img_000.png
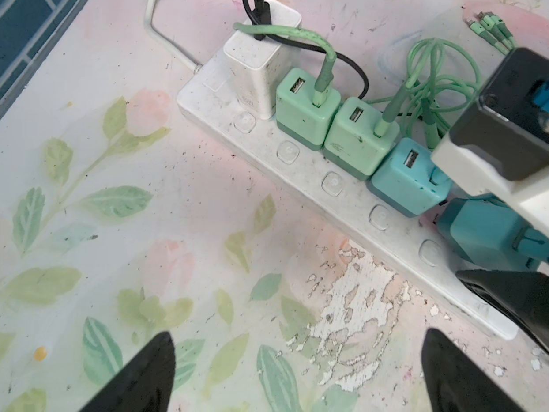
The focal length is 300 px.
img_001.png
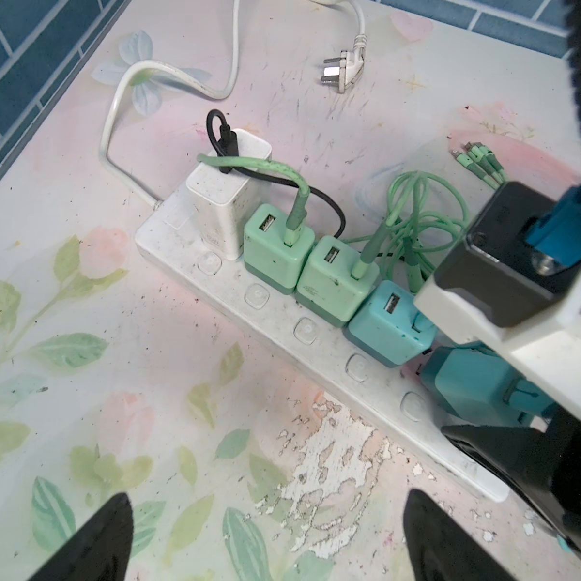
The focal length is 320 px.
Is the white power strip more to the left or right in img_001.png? Right
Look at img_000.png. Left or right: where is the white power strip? Right
